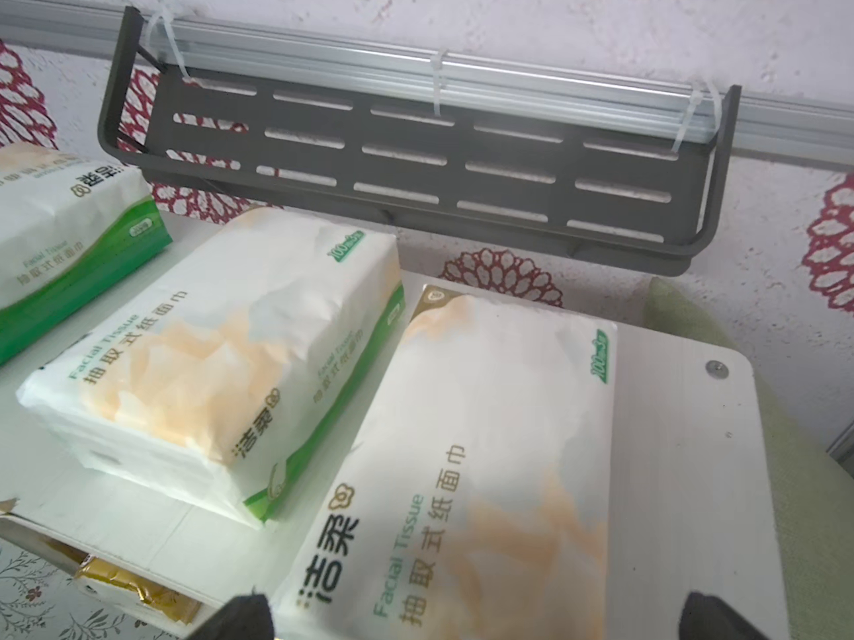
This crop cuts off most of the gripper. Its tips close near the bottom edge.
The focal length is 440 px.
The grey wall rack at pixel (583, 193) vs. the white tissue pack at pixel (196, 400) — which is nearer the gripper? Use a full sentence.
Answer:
Of the white tissue pack at pixel (196, 400) and the grey wall rack at pixel (583, 193), the fingertips are closer to the white tissue pack.
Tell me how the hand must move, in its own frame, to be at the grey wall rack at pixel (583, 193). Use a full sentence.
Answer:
The fingertips will meet the grey wall rack at pixel (583, 193) after a gripper-frame move of 3.3 inches to the right, 1.9 inches up and 12.3 inches forward.
